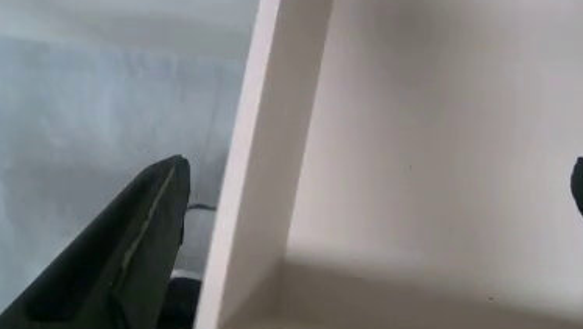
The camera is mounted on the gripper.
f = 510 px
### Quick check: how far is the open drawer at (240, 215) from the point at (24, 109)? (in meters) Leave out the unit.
0.930

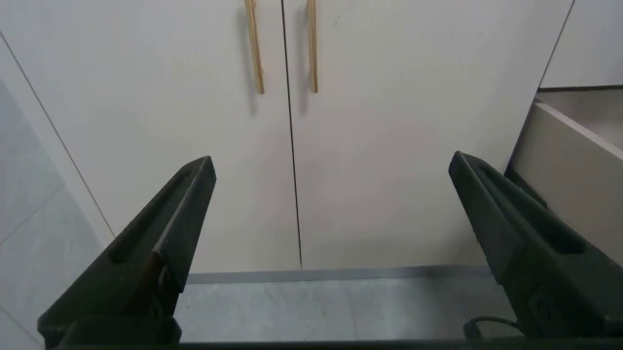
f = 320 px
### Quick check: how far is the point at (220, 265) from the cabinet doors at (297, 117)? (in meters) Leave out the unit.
0.429

